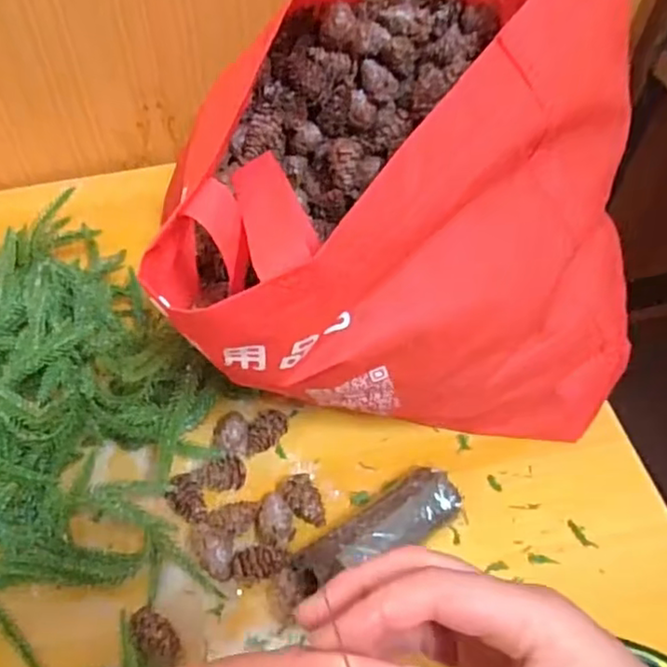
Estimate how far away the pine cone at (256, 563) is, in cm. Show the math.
Endpoints: (230, 567), (288, 557)
Actual span ≈ 3.5 cm
Span in pixels = sqrt((288 - 230)^2 + (567 - 557)^2) = 59 px
Focal length ≈ 650 px
Depth = focal length * actual span / span in pixels = 650 * 3.5 / 59 = 38.6 cm
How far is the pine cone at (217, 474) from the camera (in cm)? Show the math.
Endpoints: (194, 474), (246, 474)
Actual span ≈ 3.4 cm
Span in pixels = 246 - 194 = 52 px
Depth = focal length * actual span / span in pixels = 650 * 3.4 / 52 = 42.5 cm
